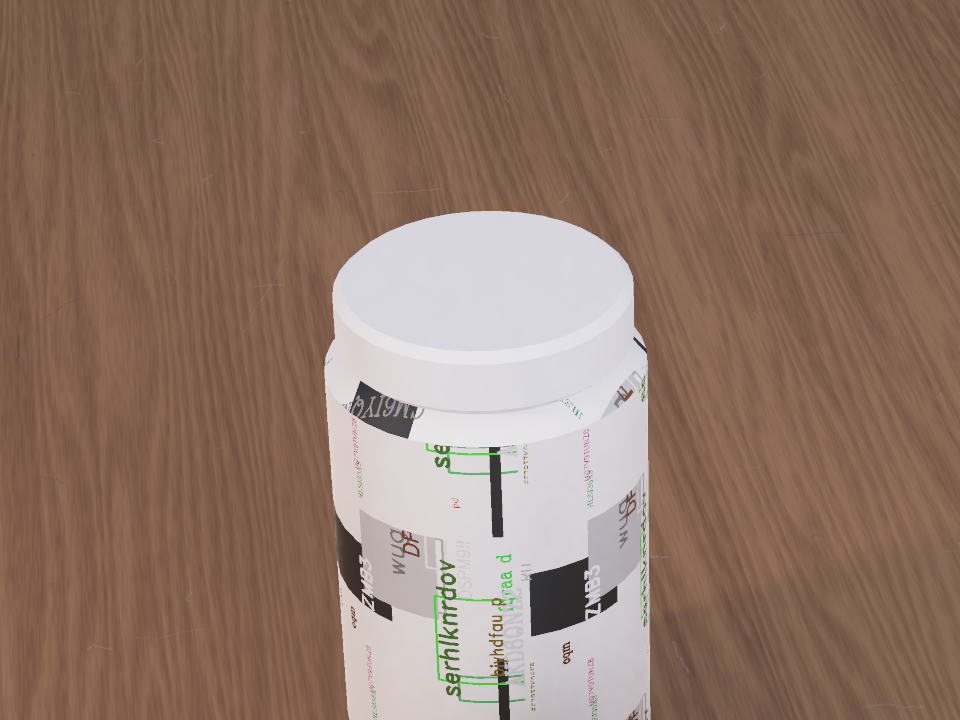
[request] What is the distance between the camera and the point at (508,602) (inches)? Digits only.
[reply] 26.5
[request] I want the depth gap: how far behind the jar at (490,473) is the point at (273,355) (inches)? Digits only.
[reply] 9.5
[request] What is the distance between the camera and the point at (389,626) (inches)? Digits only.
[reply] 27.0
